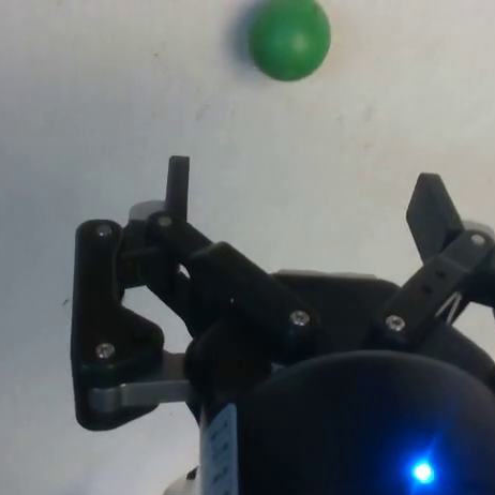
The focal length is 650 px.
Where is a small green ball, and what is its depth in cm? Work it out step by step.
Pixel: (289, 39)
Endpoints: (245, 40), (330, 40)
Span in pixels = 330 - 245 = 85 px
Real span ~ 4.3 cm
Distance from the camera = focal length * real span / span in pixels = 650 * 4.3 / 85 = 32.9 cm
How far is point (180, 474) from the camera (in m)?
0.620
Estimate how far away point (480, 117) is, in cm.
39.9
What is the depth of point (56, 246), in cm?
44.4
